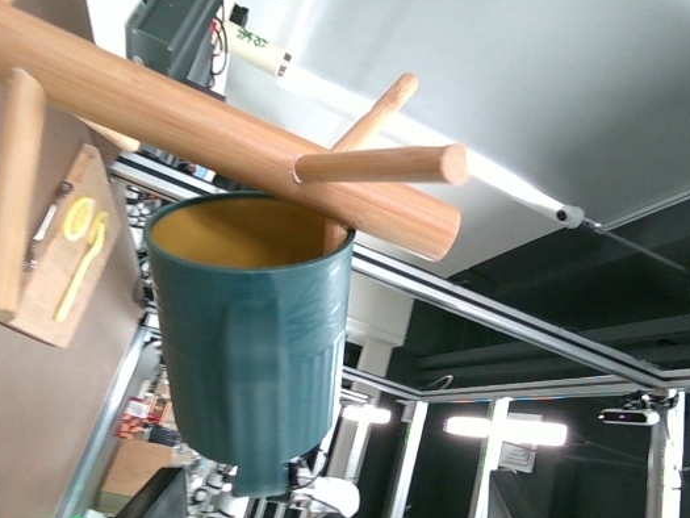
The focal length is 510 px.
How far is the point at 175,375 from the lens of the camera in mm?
194

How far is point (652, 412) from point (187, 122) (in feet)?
3.643

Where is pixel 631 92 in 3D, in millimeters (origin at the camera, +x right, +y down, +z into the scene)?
(1746, -1014, 3043)

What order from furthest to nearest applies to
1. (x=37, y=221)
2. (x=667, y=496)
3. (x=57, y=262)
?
(x=667, y=496), (x=57, y=262), (x=37, y=221)

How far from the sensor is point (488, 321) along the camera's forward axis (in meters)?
0.962

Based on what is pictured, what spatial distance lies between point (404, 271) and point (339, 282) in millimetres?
735

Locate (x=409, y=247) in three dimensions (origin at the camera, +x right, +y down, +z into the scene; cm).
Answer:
(2.6, -0.4, 20.4)

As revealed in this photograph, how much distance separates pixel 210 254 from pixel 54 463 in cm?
142.1

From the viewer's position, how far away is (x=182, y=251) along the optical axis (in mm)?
200

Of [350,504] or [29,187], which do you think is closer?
[29,187]

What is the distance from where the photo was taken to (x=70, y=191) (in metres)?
0.644

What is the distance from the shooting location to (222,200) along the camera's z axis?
0.212 m

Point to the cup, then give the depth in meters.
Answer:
(247, 341), 0.172 meters

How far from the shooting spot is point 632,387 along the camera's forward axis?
1133 mm

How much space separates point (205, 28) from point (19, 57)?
79.6cm

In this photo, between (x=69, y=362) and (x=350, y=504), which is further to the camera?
(x=350, y=504)

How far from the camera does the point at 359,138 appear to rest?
220 millimetres

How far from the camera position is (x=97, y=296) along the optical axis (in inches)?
42.65
